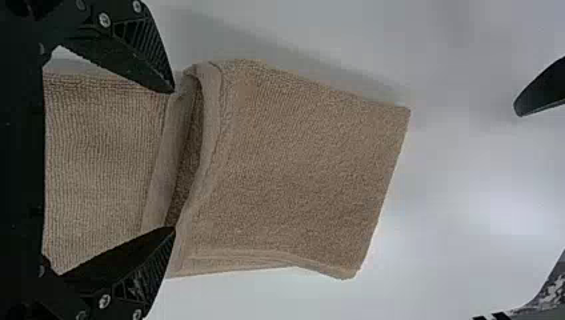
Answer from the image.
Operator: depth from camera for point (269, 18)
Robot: 20.4 cm.
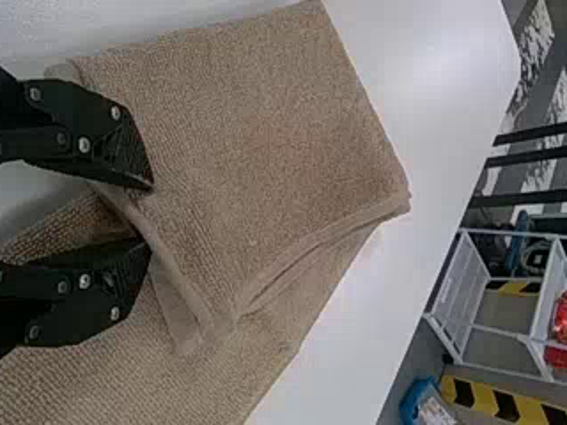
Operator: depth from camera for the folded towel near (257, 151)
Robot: 23.8 cm.
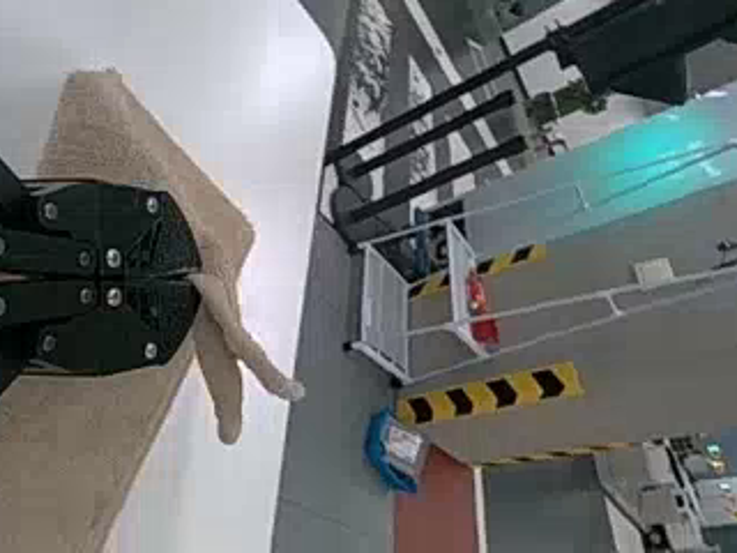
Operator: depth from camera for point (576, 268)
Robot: 214.2 cm.
